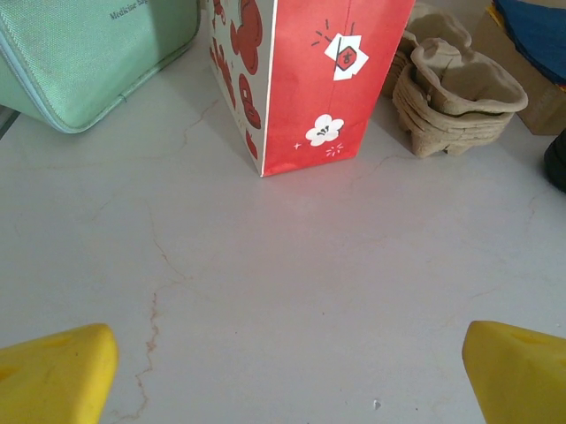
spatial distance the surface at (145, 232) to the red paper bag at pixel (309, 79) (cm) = 18.8
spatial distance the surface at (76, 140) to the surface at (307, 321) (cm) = 29.5
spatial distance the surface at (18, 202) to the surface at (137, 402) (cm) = 21.1
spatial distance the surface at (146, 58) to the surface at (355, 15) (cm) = 26.4
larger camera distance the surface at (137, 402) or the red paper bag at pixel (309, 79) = red paper bag at pixel (309, 79)
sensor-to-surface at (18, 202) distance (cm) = 30.8
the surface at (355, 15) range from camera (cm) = 23.8
